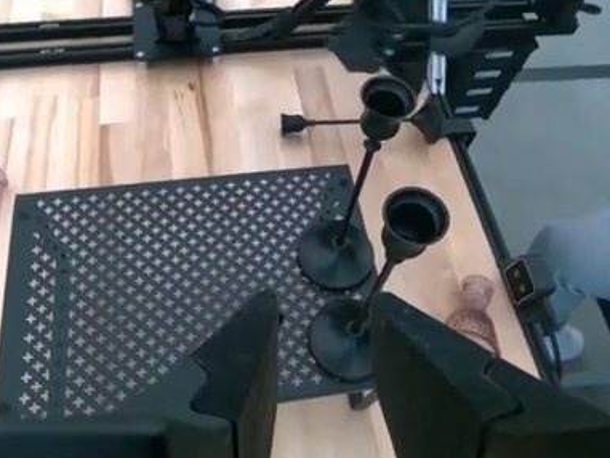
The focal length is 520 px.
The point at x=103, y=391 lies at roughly 0.39 m from the camera.
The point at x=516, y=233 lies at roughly 1.62 m from the camera.
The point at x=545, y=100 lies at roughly 1.92 m from the camera.
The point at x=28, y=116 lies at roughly 0.68 m from the camera.
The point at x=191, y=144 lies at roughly 0.68 m from the camera.
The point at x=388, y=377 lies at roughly 0.09 m from the camera.
